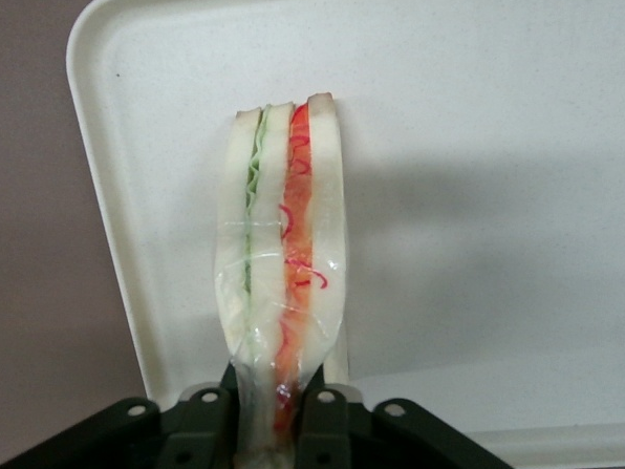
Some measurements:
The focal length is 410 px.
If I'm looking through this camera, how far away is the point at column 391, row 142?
19.5 centimeters
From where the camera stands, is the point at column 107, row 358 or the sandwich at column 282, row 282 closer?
the sandwich at column 282, row 282
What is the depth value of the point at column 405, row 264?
21.1 centimeters
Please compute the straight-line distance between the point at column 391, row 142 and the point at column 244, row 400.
13.2 centimeters
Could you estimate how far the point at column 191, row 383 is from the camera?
23.4 centimeters
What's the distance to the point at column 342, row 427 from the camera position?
10.1 centimeters
